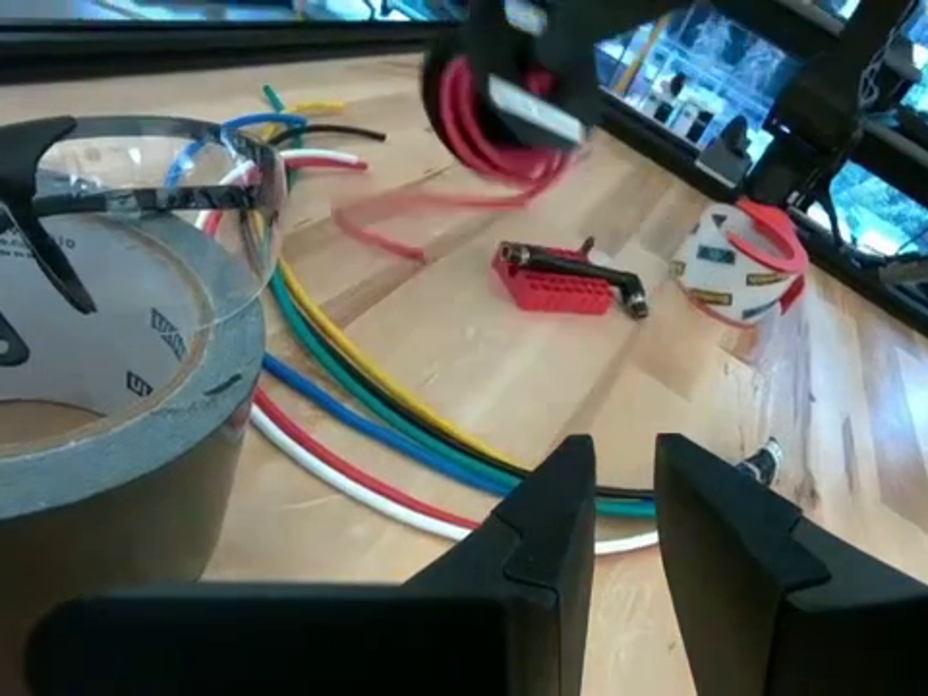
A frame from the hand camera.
Determine the physical width of the tape roll at pixel x=737, y=263. Give it in centimeters. Digits only. 8.0
how far away is the tape roll at pixel x=737, y=263 from the camera in this shot
Give it in centimeters. Digits only. 43.3
